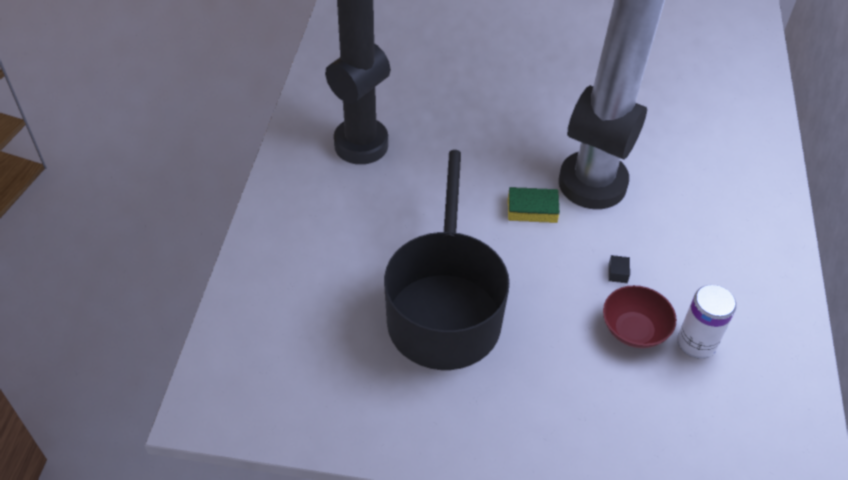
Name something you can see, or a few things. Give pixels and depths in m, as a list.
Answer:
- bowl [639, 316]: 1.546 m
- pot [446, 292]: 1.571 m

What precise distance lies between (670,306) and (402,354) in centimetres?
45.2

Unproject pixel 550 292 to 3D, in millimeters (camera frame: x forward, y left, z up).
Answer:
(1580, -219, -91)

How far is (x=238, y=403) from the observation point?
1.43 metres

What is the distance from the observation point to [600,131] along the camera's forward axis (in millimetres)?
1579

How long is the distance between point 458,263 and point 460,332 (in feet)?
0.66

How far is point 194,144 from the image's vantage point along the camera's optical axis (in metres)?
2.99

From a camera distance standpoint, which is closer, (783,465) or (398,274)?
(783,465)

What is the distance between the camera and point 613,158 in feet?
5.38

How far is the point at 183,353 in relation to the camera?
148.7cm

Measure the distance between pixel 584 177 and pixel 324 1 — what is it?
797mm

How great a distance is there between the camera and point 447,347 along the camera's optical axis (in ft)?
4.66

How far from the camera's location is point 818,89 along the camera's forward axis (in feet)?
7.20

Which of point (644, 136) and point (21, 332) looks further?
point (21, 332)

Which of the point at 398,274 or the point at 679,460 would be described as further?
the point at 398,274

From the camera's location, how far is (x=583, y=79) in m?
1.94

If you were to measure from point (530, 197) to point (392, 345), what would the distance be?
0.40 metres

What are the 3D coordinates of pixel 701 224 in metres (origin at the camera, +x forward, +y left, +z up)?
(1.687, -0.514, 0.029)
